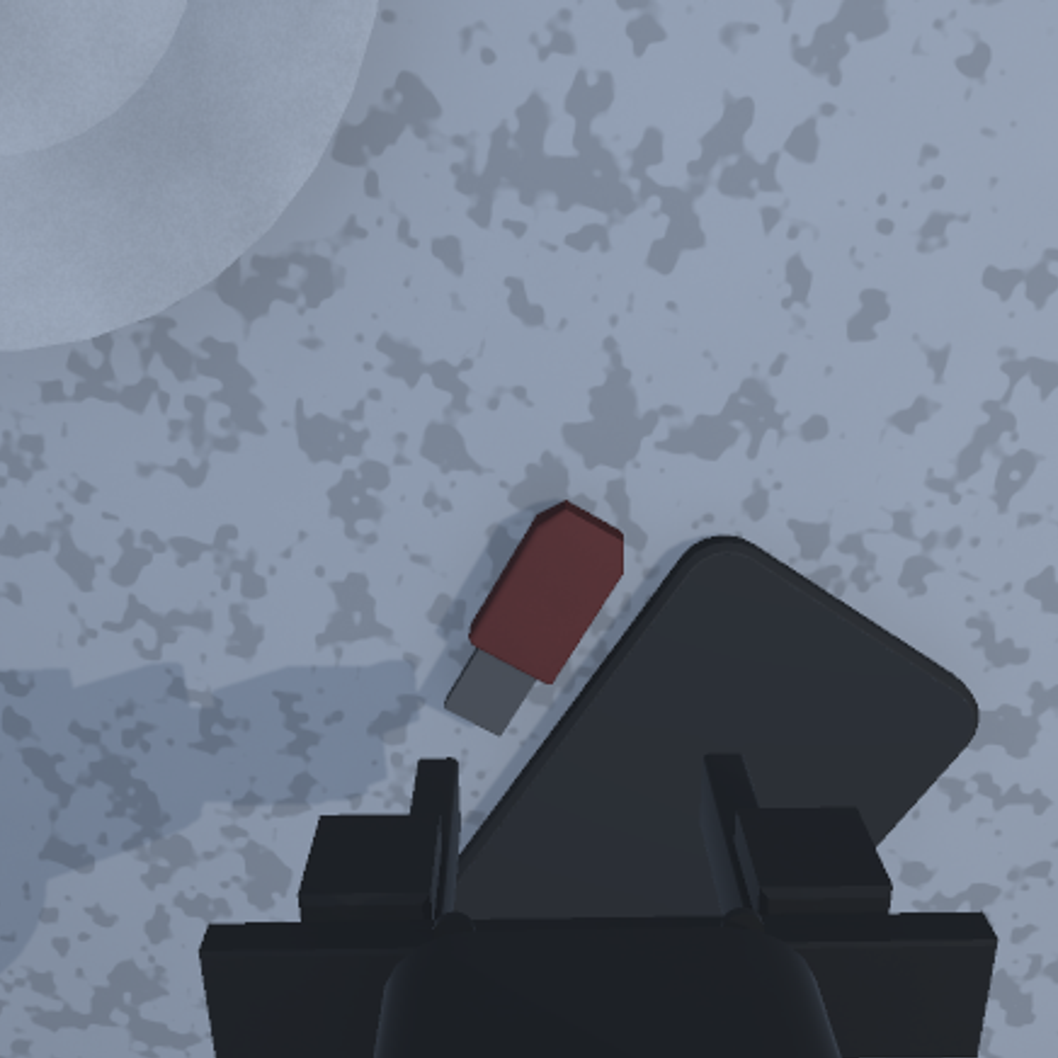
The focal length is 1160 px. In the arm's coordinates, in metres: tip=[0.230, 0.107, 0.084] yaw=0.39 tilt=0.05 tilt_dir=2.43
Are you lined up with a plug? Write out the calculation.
Plug: pixel (537, 612)
Where the gripper would land: (573, 633)
Error right in the picture ≈ -0.008 m
Error up in the picture ≈ 0.005 m
Picture right, in the arm's axes = (cos(yaw), sin(yaw)) = (cos(0.39), sin(0.39)) = (0.925, 0.380)
Picture up, in the arm's axes = (-sin(yaw), cos(yaw)) = (-0.380, 0.925)
Move = error right × picture right + error up × picture up = -0.008 × (0.925, 0.380) + 0.005 × (-0.380, 0.925) = (-0.009, 0.002) m
Target = tip + move = (0.230, 0.107) + (-0.009, 0.002) = (0.221, 0.109) m
Length of the move = √((-0.009)² + 0.002²) = 0.009 m
Lined up (within 0.02 m)? 0.009 < 0.02, so yes
